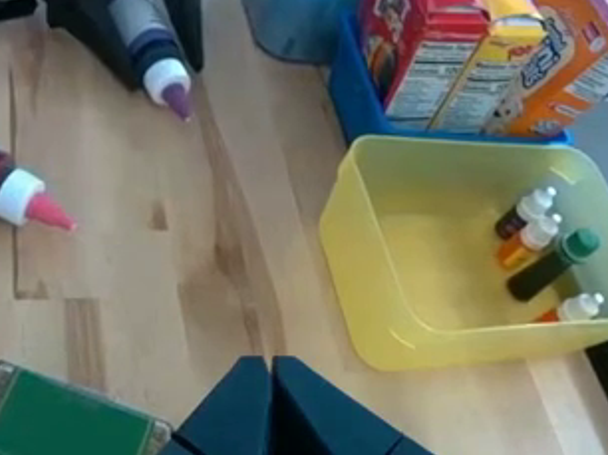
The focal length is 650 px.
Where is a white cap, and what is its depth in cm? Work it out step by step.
Position in the image: (22, 185)
Edges: (4, 219), (31, 173)
Apparent span = sqrt((31 - 4)^2 + (219 - 173)^2) = 53 px
Real span: about 2.8 cm
Depth = focal length * real span / apparent span = 650 * 2.8 / 53 = 34.3 cm
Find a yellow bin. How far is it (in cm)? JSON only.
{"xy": [426, 191], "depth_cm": 42.0}
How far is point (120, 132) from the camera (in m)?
0.403
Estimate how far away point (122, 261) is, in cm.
35.7
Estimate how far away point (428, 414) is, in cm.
36.5
